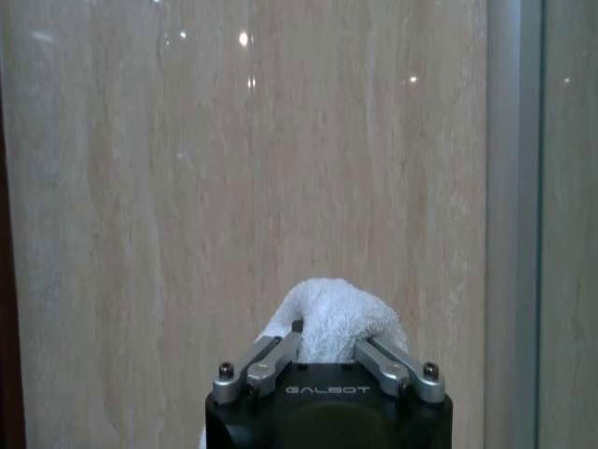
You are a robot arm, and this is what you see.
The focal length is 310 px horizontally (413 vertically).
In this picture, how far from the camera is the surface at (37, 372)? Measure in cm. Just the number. 31.0
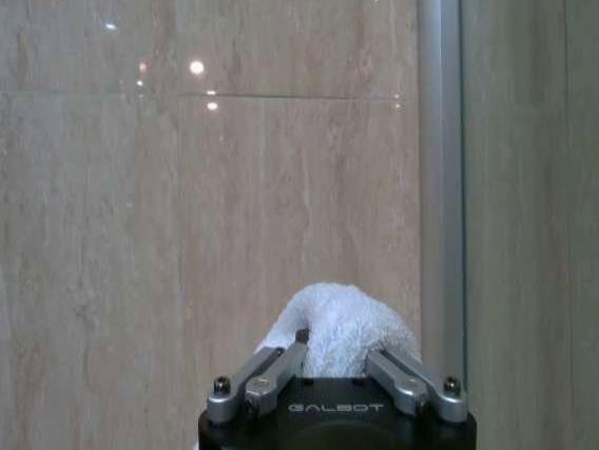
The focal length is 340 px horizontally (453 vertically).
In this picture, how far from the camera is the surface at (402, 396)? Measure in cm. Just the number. 12.7
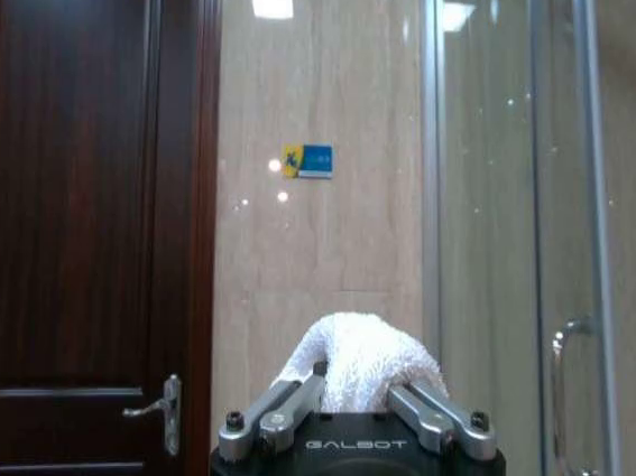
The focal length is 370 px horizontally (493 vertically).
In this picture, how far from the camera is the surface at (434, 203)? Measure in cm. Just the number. 90.1
